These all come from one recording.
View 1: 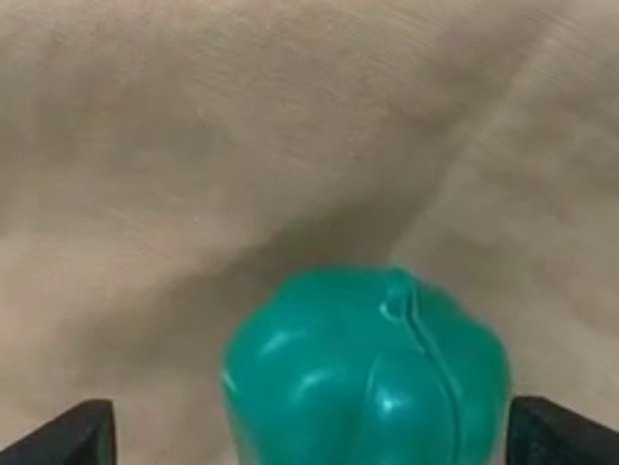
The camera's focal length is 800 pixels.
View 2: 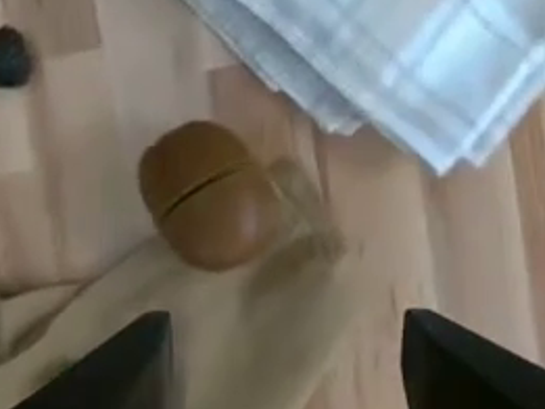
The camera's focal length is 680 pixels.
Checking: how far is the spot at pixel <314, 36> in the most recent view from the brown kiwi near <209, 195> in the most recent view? approx. 84 mm
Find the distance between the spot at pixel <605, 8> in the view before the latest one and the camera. approx. 128 mm
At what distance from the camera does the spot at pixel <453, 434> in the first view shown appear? approx. 122 mm
